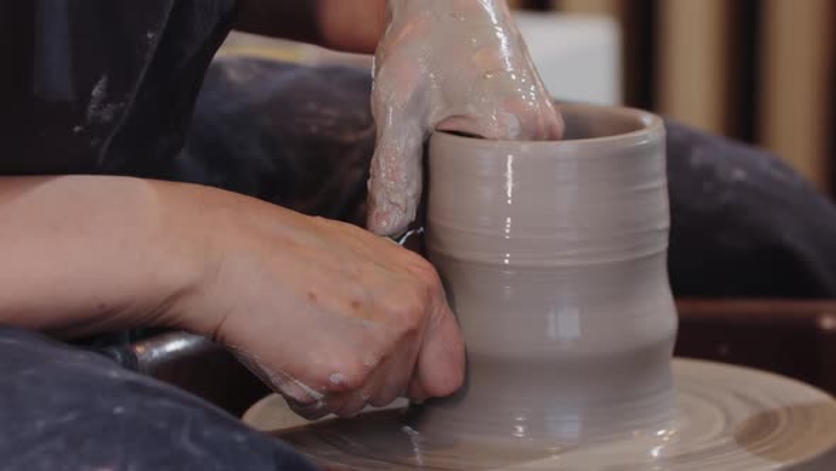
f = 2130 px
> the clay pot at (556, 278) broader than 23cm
no
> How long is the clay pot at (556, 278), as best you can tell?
about 14.0cm
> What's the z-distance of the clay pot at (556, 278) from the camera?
about 88.4cm
